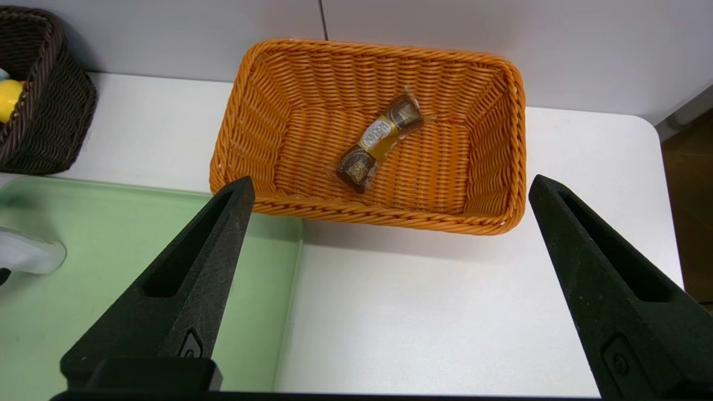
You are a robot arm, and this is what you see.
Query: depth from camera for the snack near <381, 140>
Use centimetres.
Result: 39.0cm or so.
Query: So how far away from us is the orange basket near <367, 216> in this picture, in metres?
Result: It's roughly 0.322m from the lens.
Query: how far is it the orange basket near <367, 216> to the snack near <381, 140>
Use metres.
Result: Estimated: 0.106m.
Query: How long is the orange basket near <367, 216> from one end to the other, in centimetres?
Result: It's about 29.6cm long.
